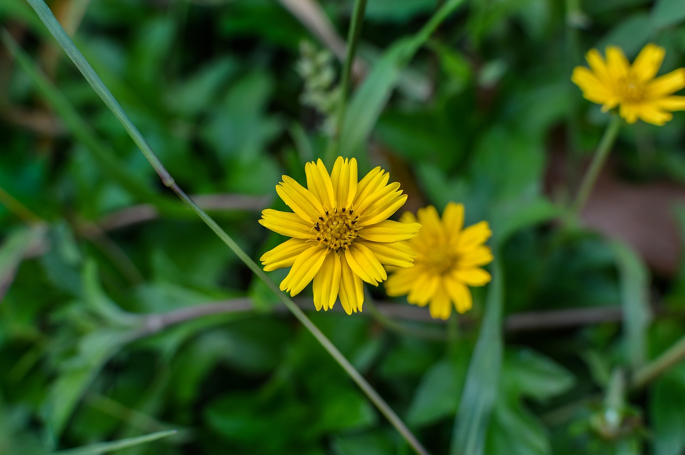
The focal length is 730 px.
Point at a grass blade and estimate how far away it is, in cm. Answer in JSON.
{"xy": [481, 376], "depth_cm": 12.4}
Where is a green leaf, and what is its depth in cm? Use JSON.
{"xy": [633, 301], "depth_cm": 13.5}
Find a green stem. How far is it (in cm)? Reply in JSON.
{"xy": [596, 164], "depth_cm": 12.2}
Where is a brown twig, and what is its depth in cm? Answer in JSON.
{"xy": [397, 314], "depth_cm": 14.5}
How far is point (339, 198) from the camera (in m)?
0.100
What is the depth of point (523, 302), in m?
0.147
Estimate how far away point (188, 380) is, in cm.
15.1
